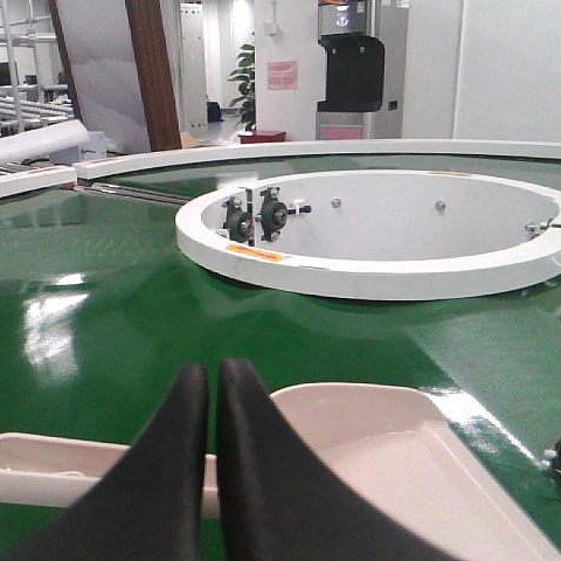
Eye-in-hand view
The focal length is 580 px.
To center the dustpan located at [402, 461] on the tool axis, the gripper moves 13 cm to the right and 19 cm down.
